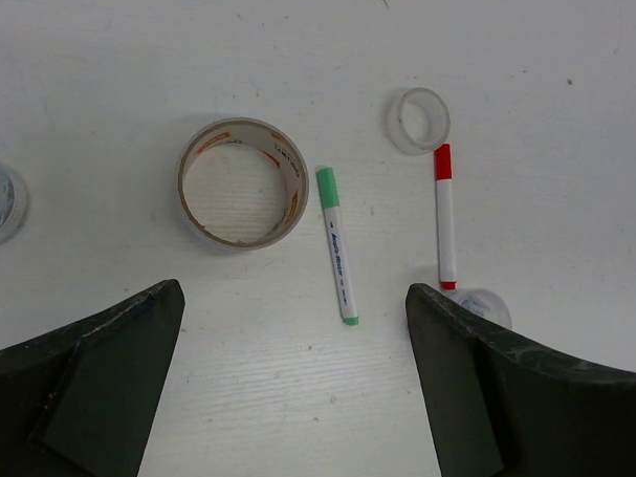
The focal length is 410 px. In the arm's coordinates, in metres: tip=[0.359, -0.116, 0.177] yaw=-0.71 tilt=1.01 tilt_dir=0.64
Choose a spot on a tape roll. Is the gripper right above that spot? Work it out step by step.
Tape roll: at (254, 133)
Where the gripper would land: (232, 286)
Error right in the picture ~ 0.008 m
Error up in the picture ~ 0.103 m
Picture right, in the arm's axes = (cos(yaw), sin(yaw)) = (cos(-0.71), sin(-0.71)) = (0.758, -0.652)
Picture up, in the arm's axes = (-sin(yaw), cos(yaw)) = (0.652, 0.758)
Move = error right * picture right + error up * picture up = 0.008 * (0.758, -0.652) + 0.103 * (0.652, 0.758) = (0.073, 0.073) m
Goal = tip + move = (0.359, -0.116) + (0.073, 0.073) = (0.432, -0.043) m
Distance to move = sqrt(0.073**2 + 0.073**2) = 0.103 m
Lined up (within 0.02 m)? 0.103 >= 0.02, so no
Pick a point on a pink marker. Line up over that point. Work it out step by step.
Pink marker: at (442, 154)
Where the gripper would land: (232, 286)
Error right in the picture ~ 0.173 m
Error up in the picture ~ 0.110 m
Picture right, in the arm's axes = (cos(yaw), sin(yaw)) = (cos(-0.71), sin(-0.71)) = (0.758, -0.652)
Picture up, in the arm's axes = (-sin(yaw), cos(yaw)) = (0.652, 0.758)
Move = error right * picture right + error up * picture up = 0.173 * (0.758, -0.652) + 0.110 * (0.652, 0.758) = (0.203, -0.029) m
Goal = tip + move = (0.359, -0.116) + (0.203, -0.029) = (0.562, -0.145) m
Distance to move = sqrt(0.203**2 + (-0.029)**2) = 0.205 m
Lined up before moving (within 0.02 m)? 0.205 >= 0.02, so no
